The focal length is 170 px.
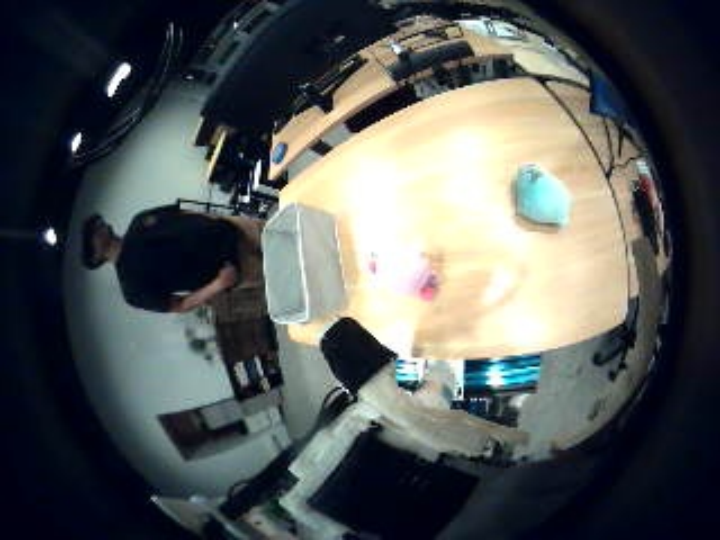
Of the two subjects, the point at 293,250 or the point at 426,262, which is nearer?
the point at 426,262

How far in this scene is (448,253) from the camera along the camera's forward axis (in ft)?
1.198

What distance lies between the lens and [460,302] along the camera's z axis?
347 millimetres

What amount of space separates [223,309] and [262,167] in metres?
2.010

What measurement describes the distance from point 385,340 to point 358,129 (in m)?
1.108

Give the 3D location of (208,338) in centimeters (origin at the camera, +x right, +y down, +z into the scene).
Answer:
(-196.2, 96.9, 165.4)

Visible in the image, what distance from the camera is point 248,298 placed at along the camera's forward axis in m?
2.056

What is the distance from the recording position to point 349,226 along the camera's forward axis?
53.7cm

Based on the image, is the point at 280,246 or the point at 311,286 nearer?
the point at 311,286

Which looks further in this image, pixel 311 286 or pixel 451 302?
pixel 311 286

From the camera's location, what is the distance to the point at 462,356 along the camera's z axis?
0.334 meters

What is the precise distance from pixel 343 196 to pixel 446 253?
0.380m

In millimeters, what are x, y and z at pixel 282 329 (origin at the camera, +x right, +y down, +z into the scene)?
(-1024, 887, 2142)

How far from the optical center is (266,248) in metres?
0.572

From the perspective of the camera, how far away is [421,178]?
40.1cm

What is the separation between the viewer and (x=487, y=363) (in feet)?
1.069

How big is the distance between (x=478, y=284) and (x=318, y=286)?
1.289ft

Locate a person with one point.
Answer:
[169,248]
